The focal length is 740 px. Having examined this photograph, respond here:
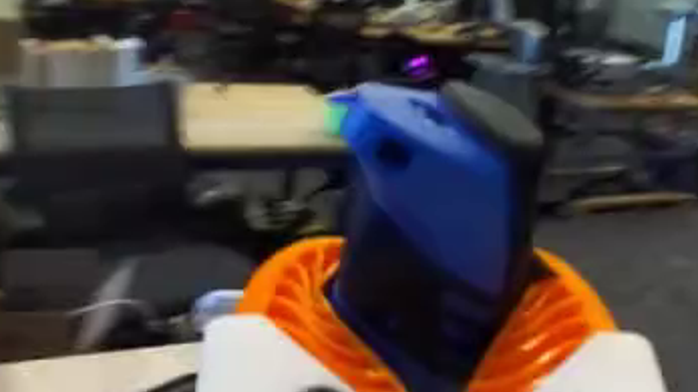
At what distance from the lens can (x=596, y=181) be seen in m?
4.75

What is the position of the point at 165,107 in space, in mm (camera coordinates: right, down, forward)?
(-558, -273, 2357)

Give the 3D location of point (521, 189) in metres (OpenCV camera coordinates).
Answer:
(0.033, -0.001, 0.139)

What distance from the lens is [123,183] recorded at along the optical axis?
224.6 centimetres

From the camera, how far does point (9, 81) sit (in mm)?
2411

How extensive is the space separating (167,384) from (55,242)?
1870mm

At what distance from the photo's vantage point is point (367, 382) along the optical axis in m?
0.13

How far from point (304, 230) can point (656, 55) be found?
3.07m

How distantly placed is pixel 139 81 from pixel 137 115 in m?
0.37

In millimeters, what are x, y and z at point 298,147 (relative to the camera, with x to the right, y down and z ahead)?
(-161, -159, 2468)

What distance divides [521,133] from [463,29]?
14.724 ft

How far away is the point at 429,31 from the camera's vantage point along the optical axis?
173.58 inches

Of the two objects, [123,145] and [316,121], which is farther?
[316,121]

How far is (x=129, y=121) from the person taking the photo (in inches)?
88.94

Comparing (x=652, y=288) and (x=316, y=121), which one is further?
(x=652, y=288)

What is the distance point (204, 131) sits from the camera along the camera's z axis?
247.5 centimetres

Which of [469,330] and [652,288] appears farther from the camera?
[652,288]

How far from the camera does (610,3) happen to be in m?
5.65

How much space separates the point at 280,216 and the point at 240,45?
1.97 metres

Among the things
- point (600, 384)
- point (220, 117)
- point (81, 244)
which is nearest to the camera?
point (600, 384)

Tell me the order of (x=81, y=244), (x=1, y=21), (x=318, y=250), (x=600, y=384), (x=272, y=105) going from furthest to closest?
(x=272, y=105), (x=1, y=21), (x=81, y=244), (x=318, y=250), (x=600, y=384)

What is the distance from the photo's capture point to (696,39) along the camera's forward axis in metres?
4.71

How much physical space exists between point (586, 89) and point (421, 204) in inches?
181.85
